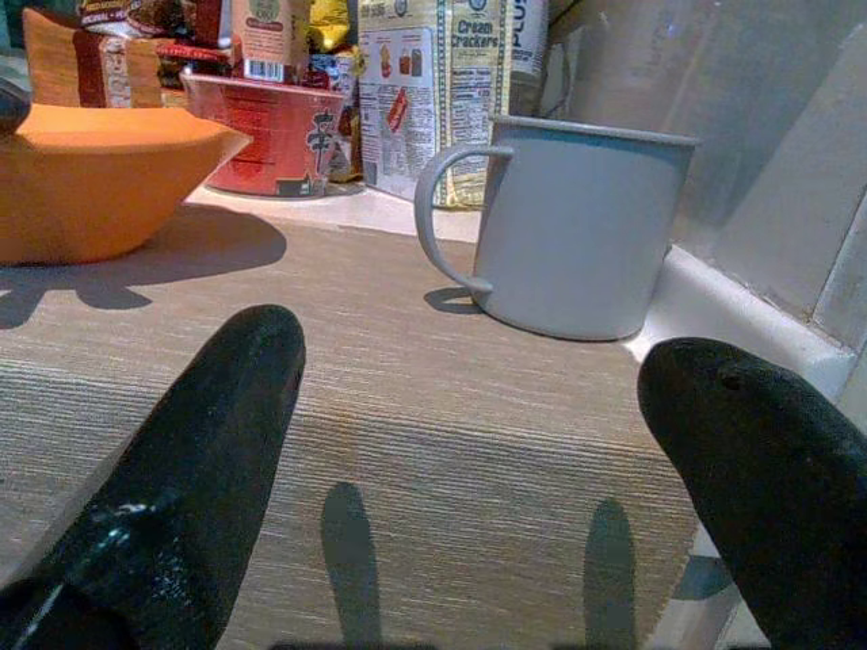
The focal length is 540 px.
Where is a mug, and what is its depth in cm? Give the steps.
Location: (579, 209)
Edges: (415, 211), (667, 242)
Span in pixels = √((667 − 415)² + (242 − 211)²) = 254 px
Real span ≈ 9.8 cm
Distance = focal length × real span ÷ span in pixels = 540 × 9.8 ÷ 254 = 20.8 cm
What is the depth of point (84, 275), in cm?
22.2
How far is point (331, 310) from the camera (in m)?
0.22
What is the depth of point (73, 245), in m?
0.22
